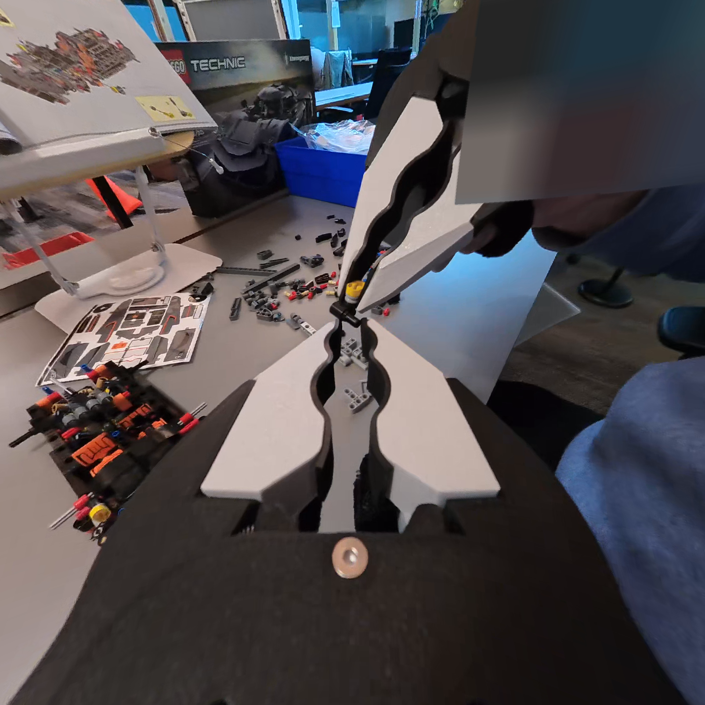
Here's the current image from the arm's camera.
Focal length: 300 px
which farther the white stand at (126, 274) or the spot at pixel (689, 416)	The white stand at (126, 274).
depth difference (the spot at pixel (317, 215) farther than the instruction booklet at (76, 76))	10.8 in.
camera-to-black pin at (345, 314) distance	5.8 in.
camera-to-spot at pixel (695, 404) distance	7.0 in.
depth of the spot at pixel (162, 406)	10.2 in.
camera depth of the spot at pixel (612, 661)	1.5 in.
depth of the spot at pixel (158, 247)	19.1 in.
